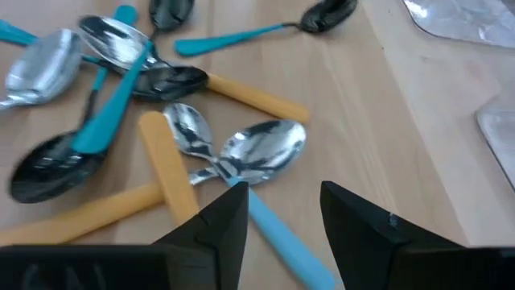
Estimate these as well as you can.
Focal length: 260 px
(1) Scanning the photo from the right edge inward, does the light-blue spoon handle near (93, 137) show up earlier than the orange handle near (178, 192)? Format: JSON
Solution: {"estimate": "no"}
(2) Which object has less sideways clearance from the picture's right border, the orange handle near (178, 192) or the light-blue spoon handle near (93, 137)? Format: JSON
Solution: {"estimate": "the orange handle"}
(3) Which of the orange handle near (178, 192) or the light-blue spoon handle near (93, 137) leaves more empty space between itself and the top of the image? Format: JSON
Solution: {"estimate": "the orange handle"}
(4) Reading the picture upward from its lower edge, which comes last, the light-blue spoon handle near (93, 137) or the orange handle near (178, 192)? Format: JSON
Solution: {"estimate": "the light-blue spoon handle"}
